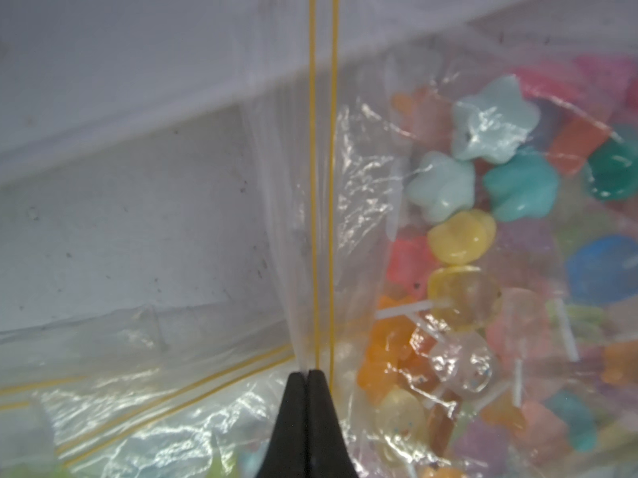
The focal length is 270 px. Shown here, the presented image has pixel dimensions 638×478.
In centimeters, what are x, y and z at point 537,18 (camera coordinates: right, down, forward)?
(7.4, -7.0, 9.4)

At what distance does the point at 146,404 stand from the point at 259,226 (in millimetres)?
79

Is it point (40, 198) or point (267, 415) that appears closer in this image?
point (40, 198)

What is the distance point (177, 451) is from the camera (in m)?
0.10

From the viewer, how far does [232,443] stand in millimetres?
106

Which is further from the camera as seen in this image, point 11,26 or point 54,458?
point 54,458

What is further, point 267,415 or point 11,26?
point 267,415

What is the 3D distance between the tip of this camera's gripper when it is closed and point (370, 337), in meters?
0.03

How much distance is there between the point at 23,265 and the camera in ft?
0.28

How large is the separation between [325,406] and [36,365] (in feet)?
0.35

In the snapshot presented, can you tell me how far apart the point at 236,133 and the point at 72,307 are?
8.3 cm

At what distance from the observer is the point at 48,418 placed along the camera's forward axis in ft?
0.32

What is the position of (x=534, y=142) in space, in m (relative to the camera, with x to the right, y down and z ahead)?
(0.070, -0.030, 0.092)

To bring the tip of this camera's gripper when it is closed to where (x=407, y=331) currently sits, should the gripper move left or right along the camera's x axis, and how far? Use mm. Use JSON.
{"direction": "right", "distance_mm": 38}

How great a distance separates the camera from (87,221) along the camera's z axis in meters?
0.09

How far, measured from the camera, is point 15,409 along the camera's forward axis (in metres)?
0.09

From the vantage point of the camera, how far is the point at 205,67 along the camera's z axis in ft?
0.27

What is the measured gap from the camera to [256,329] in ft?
0.35

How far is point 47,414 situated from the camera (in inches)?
3.79

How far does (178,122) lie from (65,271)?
0.06 metres

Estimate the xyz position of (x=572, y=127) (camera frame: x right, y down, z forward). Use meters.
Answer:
(0.080, -0.033, 0.089)

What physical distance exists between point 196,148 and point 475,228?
9.6 cm

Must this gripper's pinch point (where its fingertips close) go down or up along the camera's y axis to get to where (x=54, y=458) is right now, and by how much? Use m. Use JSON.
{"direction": "down", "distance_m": 0.029}

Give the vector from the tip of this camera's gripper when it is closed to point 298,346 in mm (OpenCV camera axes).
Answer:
(-3, -10, 10)
